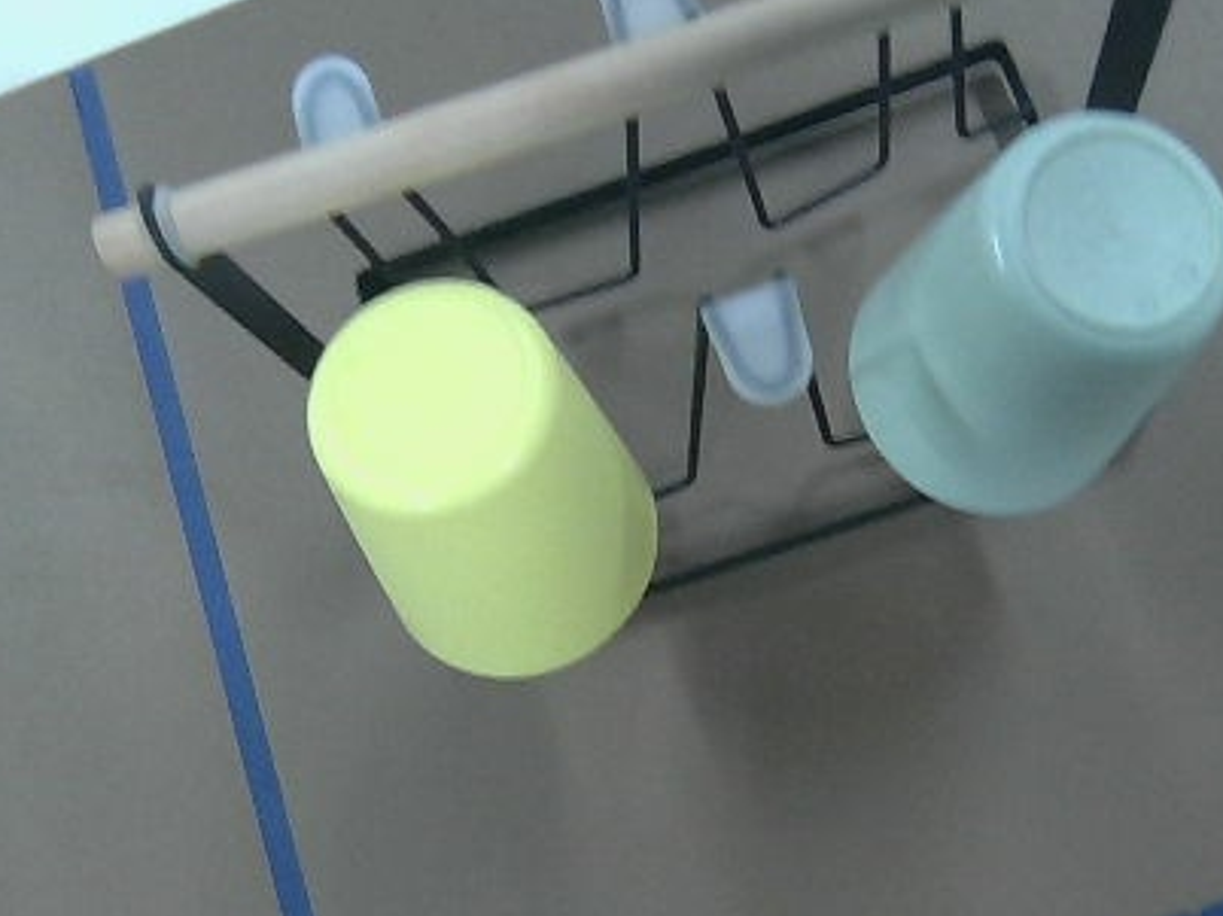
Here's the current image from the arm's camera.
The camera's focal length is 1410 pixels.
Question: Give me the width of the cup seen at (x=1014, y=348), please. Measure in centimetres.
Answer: 6.0

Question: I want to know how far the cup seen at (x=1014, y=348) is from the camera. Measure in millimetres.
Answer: 287

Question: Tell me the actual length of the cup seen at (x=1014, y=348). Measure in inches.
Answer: 3.5

